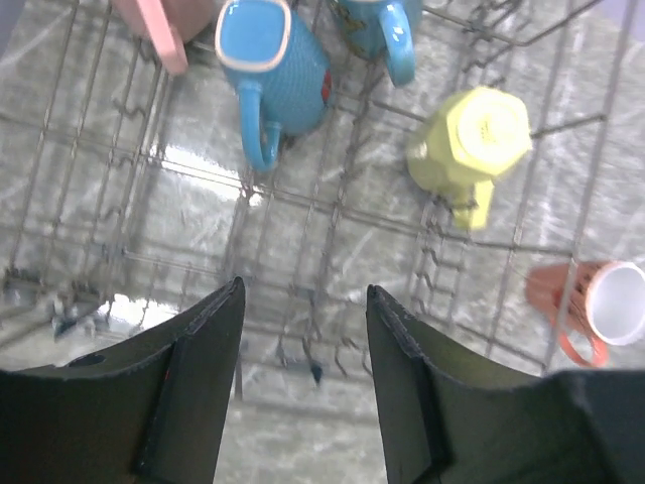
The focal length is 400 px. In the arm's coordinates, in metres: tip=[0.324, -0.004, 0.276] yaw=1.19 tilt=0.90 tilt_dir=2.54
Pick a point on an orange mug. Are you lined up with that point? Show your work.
Orange mug: at (608, 292)
Going straight down, the gripper lands at: (249, 259)
Offset right in the picture ≈ 0.375 m
Offset up in the picture ≈ -0.033 m
Picture right, in the arm's axes = (cos(yaw), sin(yaw)) = (cos(1.19), sin(1.19)) = (0.372, 0.928)
Picture up, in the arm's axes = (-sin(yaw), cos(yaw)) = (-0.928, 0.372)
Move = offset right * picture right + offset up * picture up = 0.375 * (0.372, 0.928) + (-0.033) * (-0.928, 0.372) = (0.170, 0.336) m
Goal = tip + move = (0.324, -0.004) + (0.170, 0.336) = (0.494, 0.332) m
Length of the move = sqrt(0.170^2 + 0.336^2) = 0.377 m
Lined up (within 0.02 m)? 0.377 >= 0.02, so no
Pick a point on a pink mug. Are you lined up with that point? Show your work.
Pink mug: at (168, 22)
Going straight down, the gripper lands at: (249, 259)
Offset right in the picture ≈ -0.068 m
Offset up in the picture ≈ 0.176 m
Picture right, in the arm's axes = (cos(yaw), sin(yaw)) = (cos(1.19), sin(1.19)) = (0.372, 0.928)
Picture up, in the arm's axes = (-sin(yaw), cos(yaw)) = (-0.928, 0.372)
Move = offset right * picture right + offset up * picture up = -0.068 * (0.372, 0.928) + 0.176 * (-0.928, 0.372) = (-0.189, 0.002) m
Goal = tip + move = (0.324, -0.004) + (-0.189, 0.002) = (0.135, -0.002) m
Length of the move = sqrt((-0.189)^2 + 0.002^2) = 0.189 m
Lined up (within 0.02 m)? 0.189 >= 0.02, so no
